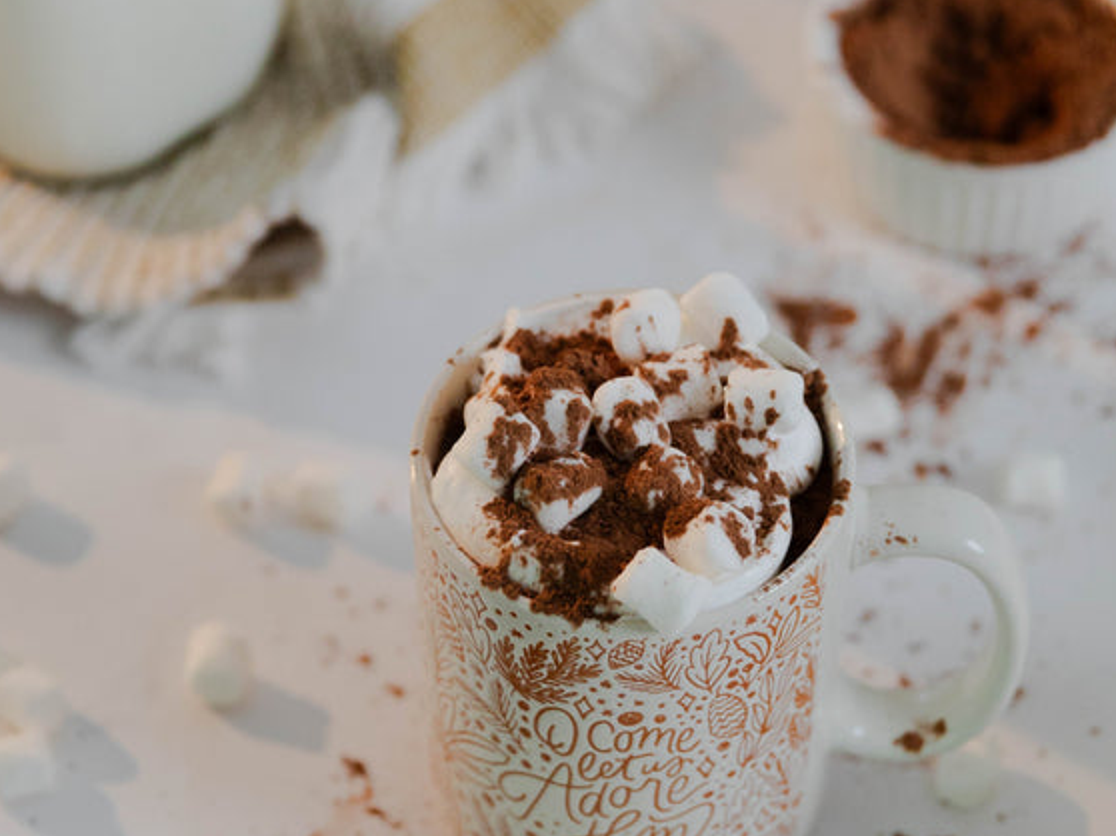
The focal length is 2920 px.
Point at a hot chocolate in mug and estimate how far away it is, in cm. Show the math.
Location: (689, 707)
Opposite edges: (443, 767), (1025, 599)
Apparent size = √((1025 − 443)² + (767 − 599)²) = 606 px
Actual size ≈ 11.6 cm
Depth = focal length × actual size ÷ apparent size = 2920 × 11.6 ÷ 606 = 55.9 cm
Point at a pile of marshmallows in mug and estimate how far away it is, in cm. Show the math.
Location: (645, 437)
Opposite edges: (437, 505), (805, 401)
Apparent size = √((805 − 437)² + (505 − 401)²) = 382 px
Actual size ≈ 7.1 cm
Depth = focal length × actual size ÷ apparent size = 2920 × 7.1 ÷ 382 = 54.3 cm
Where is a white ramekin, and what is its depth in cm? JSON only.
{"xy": [965, 185], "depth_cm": 70.4}
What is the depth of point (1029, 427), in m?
0.689
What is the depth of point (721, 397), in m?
0.552
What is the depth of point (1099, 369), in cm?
70.1
